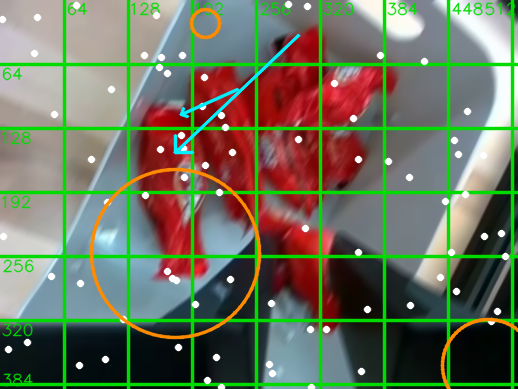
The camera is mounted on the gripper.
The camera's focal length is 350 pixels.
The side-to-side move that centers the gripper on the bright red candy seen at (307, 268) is 0.2 cm left.
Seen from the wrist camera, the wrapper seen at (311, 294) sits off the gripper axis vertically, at 0.4 cm down.
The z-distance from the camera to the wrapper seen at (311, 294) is 9.6 cm.
